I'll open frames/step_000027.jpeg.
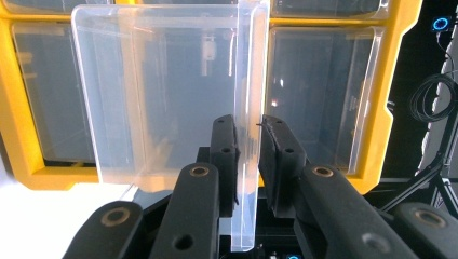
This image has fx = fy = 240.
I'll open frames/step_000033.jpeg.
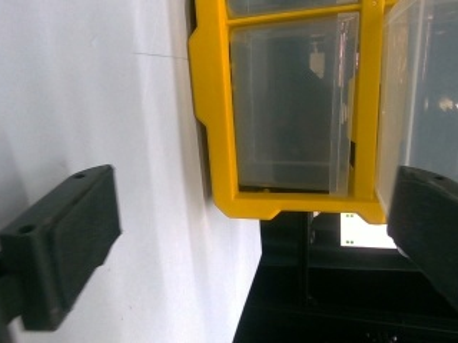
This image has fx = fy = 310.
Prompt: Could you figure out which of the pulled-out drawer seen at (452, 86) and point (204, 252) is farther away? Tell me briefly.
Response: Point (204, 252) is the more distant one.

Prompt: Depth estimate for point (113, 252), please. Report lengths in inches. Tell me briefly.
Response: It's about 5.2 inches away.

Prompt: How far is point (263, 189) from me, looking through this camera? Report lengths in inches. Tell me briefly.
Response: 9.2 inches from the camera.

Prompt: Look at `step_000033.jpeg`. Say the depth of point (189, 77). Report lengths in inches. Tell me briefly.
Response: 8.2 inches, roughly.

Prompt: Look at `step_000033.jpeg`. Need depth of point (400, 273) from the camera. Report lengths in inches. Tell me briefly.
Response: Its depth is about 46.0 inches.

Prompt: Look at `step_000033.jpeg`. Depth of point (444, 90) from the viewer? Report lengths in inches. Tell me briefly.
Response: It's 7.2 inches away.

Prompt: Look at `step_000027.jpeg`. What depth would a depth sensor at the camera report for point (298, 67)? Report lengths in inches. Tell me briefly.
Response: It's roughly 7.2 inches from the lens.

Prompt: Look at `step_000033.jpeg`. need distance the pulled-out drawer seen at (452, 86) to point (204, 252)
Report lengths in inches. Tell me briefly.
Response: About 7.8 inches, straight-line.

